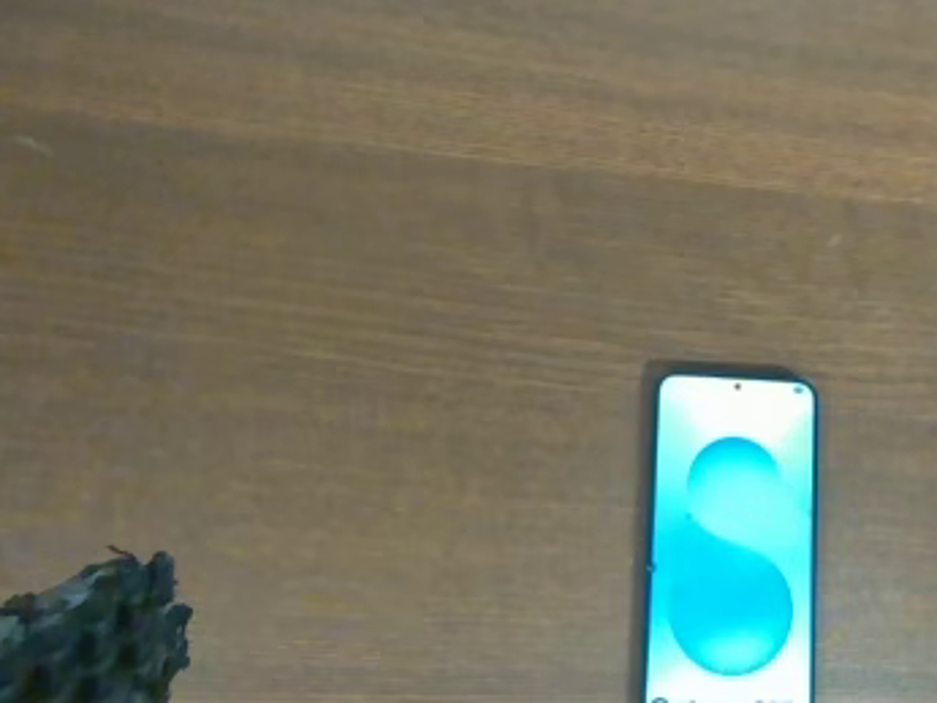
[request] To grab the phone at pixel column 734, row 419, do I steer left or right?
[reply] Right.
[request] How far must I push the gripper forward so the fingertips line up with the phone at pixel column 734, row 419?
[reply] 26.8 centimeters.
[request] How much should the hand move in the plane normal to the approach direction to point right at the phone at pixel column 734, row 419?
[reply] 6.1 centimeters to the right; 15.3 centimeters down.
